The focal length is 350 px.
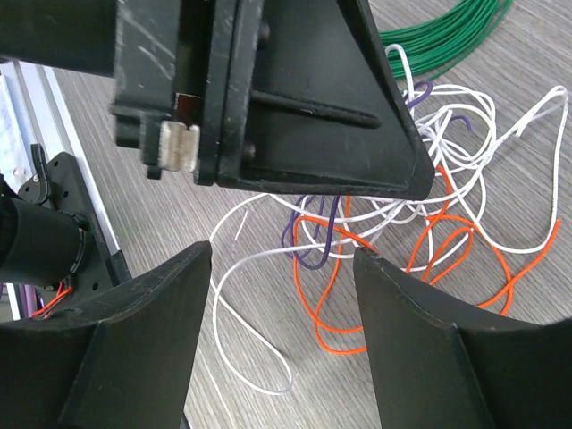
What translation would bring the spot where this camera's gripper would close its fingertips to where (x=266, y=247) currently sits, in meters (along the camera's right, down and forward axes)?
(-0.011, 0.005, 0.093)

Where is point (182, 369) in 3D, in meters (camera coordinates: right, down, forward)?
(-0.034, 0.050, 0.113)

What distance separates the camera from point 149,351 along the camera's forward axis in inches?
3.38

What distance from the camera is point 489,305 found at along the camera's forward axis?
0.187m

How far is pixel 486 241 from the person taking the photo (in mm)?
196

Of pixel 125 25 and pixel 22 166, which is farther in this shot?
pixel 22 166

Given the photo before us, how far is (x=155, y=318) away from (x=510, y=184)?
0.200m

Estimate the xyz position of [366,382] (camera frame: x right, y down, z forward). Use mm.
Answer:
(45, 96, 197)

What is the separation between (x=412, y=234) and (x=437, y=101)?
91 mm

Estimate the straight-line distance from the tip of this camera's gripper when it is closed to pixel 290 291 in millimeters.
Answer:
85

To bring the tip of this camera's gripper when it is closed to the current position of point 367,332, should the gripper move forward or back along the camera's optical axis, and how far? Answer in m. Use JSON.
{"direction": "back", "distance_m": 0.023}

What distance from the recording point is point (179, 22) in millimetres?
64

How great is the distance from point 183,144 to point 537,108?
8.75 inches

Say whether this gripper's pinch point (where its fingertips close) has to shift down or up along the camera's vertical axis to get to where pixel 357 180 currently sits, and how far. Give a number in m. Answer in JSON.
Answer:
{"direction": "up", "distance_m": 0.029}

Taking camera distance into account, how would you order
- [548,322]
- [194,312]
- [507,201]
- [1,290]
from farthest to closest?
[1,290] → [507,201] → [548,322] → [194,312]

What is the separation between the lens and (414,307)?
8.3 cm

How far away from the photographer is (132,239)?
0.939ft

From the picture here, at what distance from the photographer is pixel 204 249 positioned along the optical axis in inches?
5.46

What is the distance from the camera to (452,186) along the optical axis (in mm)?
207

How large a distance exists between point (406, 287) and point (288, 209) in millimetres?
152

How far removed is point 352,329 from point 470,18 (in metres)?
0.214

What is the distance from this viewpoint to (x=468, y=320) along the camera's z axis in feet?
0.235

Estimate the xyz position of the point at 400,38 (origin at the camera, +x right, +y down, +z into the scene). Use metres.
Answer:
(0.079, -0.122, 0.242)

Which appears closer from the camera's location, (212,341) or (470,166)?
(470,166)

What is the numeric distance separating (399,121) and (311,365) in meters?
0.157

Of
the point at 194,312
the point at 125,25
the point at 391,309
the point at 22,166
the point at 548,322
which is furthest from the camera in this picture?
the point at 22,166
